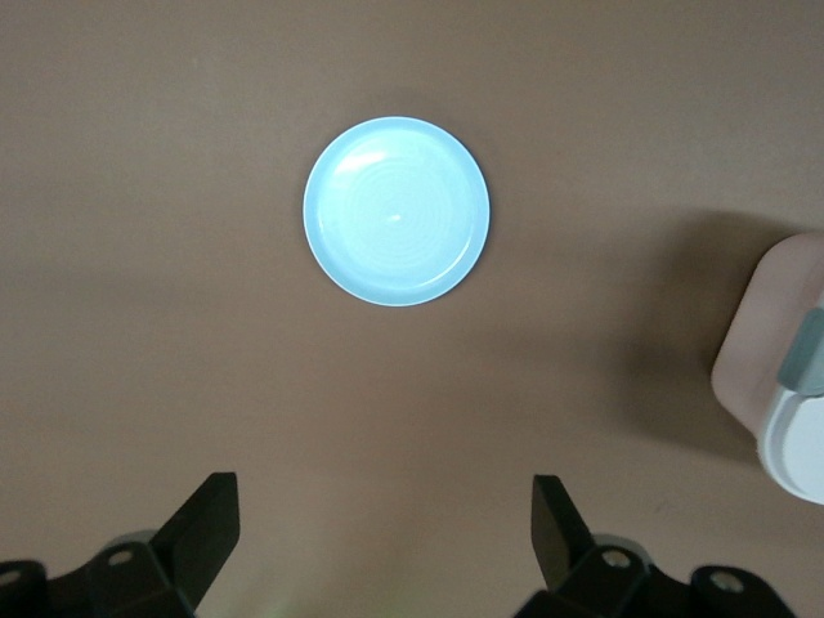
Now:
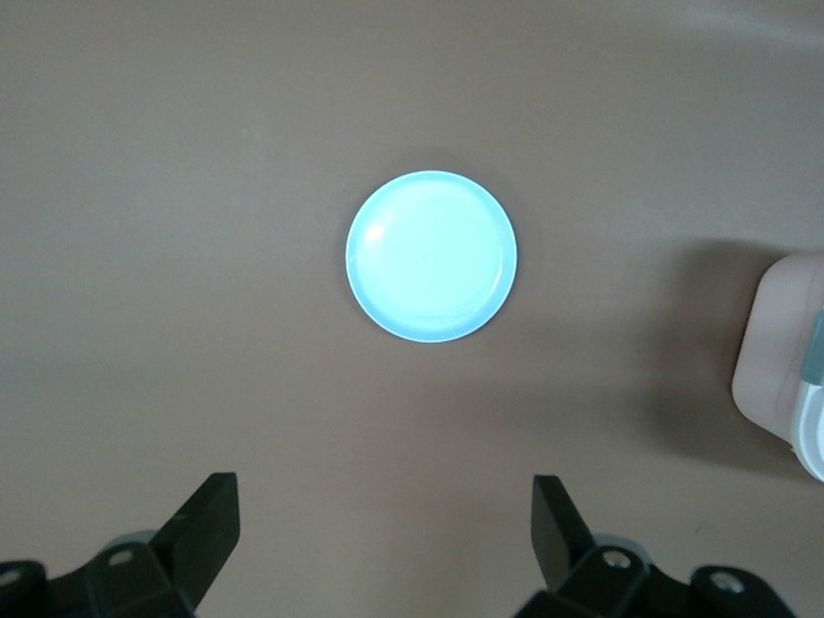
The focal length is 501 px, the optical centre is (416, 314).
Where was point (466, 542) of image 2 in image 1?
[423, 504]
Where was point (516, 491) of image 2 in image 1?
[476, 459]
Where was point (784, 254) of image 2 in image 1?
[793, 232]
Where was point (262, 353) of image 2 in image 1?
[218, 305]
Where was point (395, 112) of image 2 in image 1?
[364, 44]
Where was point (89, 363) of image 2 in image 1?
[43, 306]
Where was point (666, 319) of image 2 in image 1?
[650, 295]
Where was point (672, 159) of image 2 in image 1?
[678, 113]
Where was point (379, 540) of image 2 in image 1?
[336, 496]
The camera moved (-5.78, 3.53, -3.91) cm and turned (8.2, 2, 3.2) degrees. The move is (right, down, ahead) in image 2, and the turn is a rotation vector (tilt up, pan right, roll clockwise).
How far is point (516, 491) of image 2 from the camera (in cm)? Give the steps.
Same point in image 1: (476, 459)
Lens distortion: small
Corrected for the turn = (476, 459) rotated by (-8.2, -2, -3.2) degrees = (471, 536)
Parallax in x = 471 - 516 = -45 px
Pixels from centre = 471 - 416 = 55 px
Depth = (focal length × move right - pixels from centre × move ahead) / parallax = (501 × (-5.78) - 55 × (-3.91)) / (-45) = (-2895.78 - (-215.05)) / (-45) = -2680.73 / (-45) = 59.6 cm
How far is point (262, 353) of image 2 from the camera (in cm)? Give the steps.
Same point in image 1: (218, 305)
Lens distortion: small
Corrected for the turn = (218, 305) rotated by (-8.2, -2, -3.2) degrees = (197, 389)
Parallax in x = 197 - 262 = -65 px
Pixels from centre = 197 - 416 = -219 px
Depth = (focal length × move right - pixels from centre × move ahead) / parallax = (501 × (-5.78) - (-219) × (-3.91)) / (-65) = (-2895.78 - 856.29) / (-65) = -3752.07 / (-65) = 57.7 cm
